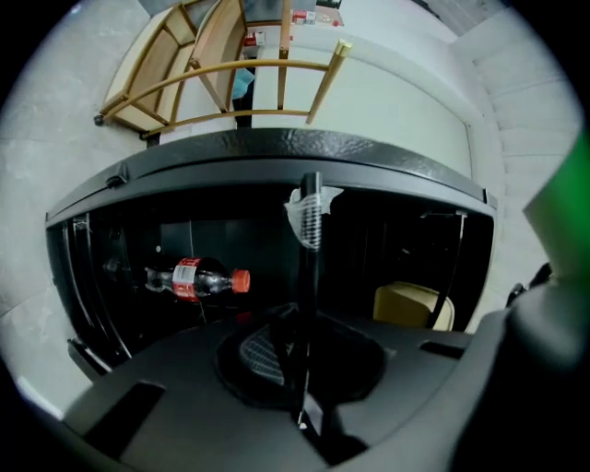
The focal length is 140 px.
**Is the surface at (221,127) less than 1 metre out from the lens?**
yes

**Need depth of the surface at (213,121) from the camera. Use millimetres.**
451

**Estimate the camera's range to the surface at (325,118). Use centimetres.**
61.7

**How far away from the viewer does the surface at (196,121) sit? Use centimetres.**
39.7

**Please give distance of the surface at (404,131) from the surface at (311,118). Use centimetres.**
72.4

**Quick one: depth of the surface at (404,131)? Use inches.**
25.5

